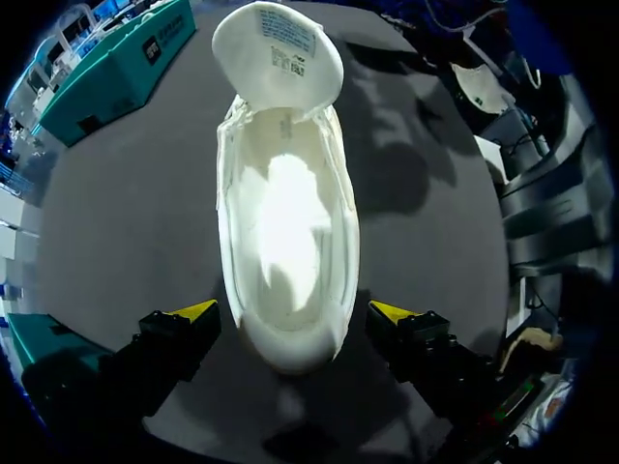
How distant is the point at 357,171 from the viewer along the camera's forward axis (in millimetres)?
216

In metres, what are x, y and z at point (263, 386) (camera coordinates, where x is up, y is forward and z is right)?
(-0.159, 0.164, -0.040)

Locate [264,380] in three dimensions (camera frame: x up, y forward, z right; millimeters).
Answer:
(-152, 165, -39)

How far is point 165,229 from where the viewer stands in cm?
18.9

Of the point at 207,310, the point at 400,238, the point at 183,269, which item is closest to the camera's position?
the point at 207,310

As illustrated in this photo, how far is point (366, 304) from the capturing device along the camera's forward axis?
7.38 inches

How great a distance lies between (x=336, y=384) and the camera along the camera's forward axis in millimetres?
168

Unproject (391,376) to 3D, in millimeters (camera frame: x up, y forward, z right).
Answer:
(-164, 172, 100)

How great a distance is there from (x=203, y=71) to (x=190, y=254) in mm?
318

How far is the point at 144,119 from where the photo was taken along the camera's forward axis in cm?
21.8

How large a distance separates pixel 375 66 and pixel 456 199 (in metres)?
0.280

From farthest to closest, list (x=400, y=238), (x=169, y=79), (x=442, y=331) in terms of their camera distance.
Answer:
1. (x=169, y=79)
2. (x=400, y=238)
3. (x=442, y=331)

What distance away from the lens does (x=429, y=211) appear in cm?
21.3

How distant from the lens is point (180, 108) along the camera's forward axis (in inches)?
8.82

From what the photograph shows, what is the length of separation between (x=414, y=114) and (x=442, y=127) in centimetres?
5.8

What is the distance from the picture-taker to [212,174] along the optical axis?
20.5 centimetres

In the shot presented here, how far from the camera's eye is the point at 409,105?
251mm

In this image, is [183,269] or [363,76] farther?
[363,76]

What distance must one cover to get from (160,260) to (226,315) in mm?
95

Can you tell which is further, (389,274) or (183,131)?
(183,131)

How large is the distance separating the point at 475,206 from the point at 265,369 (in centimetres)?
34.5

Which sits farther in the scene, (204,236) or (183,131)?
(183,131)

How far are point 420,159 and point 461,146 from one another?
0.122 meters
